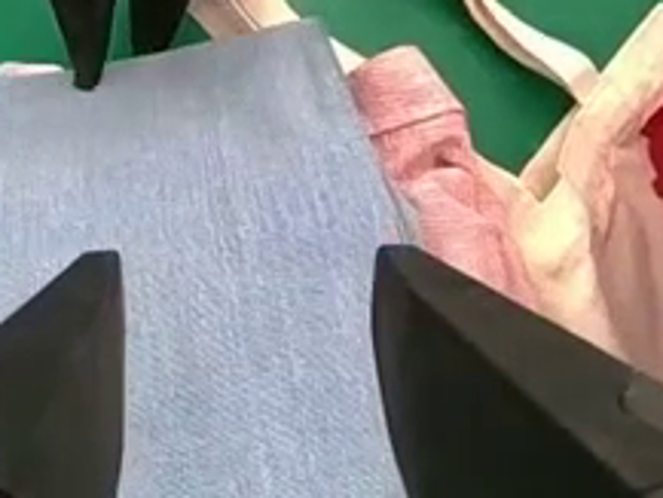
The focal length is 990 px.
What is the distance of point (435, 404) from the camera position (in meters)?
0.093

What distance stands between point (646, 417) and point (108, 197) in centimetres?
32.4

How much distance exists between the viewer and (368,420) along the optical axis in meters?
0.361

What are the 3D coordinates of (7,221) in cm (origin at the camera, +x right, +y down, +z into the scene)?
(-12.6, -1.0, 37.4)

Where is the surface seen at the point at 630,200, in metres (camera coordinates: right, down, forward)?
(0.148, -0.026, 0.539)

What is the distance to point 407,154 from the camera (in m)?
0.406

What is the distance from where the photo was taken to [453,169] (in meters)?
0.423

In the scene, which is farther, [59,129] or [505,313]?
[59,129]

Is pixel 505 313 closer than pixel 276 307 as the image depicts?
Yes

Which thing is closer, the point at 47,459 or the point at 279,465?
the point at 47,459

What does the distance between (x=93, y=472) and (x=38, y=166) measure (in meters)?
0.315

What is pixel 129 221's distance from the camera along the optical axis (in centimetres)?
37.5

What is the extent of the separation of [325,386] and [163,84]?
0.147 m

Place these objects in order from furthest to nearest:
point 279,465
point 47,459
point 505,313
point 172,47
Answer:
point 172,47 → point 279,465 → point 505,313 → point 47,459

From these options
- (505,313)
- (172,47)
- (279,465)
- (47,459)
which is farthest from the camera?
(172,47)

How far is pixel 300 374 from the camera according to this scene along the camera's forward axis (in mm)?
360

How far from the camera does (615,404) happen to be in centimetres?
7.9

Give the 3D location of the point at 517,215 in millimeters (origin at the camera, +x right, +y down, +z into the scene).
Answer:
(86, -17, 497)

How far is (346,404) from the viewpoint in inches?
14.19

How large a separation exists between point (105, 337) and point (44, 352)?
0.75 inches

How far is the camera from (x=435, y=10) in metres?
0.563

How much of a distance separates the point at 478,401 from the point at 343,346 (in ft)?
0.925

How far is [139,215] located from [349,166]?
0.273 feet
